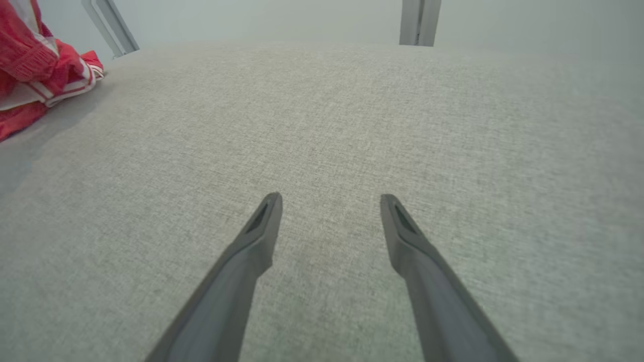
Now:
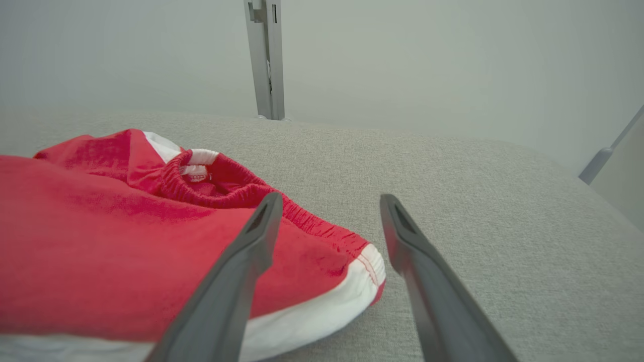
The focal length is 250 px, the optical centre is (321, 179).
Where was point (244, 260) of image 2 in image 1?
on the gripper
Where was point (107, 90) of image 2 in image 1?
[247, 30]
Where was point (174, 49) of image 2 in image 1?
out of view
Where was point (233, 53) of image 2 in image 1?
out of view
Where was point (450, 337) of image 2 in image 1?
on the gripper
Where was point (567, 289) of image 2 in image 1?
out of view
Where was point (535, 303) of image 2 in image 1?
out of view
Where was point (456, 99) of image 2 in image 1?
out of view
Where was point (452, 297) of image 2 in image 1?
on the gripper
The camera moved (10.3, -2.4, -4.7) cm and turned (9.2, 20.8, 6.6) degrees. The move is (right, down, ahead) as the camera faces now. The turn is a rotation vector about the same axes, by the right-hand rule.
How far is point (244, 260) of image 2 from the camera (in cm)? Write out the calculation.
Match in image 1: it moves with the camera, so can't triangulate
Estimated depth ≈ 7.2 cm
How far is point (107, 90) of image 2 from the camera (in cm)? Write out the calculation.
Match in image 1: (247, 30)
Lens distortion: too large to triangulate
Estimated depth ≈ 66.9 cm
